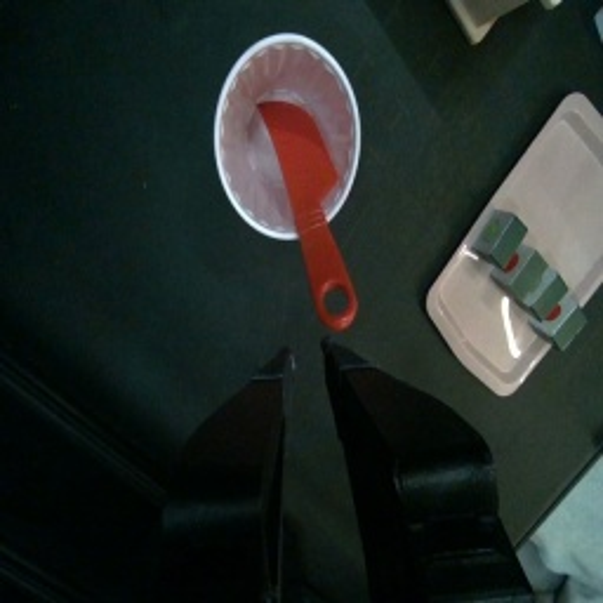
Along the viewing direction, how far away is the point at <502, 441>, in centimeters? 44.6 cm
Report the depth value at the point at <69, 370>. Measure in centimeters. 37.5 cm
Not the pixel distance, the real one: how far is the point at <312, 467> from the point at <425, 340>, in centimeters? 17.1 cm
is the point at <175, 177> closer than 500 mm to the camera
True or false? True
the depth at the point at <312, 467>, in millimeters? 434 mm
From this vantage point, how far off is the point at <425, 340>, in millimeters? 403 mm
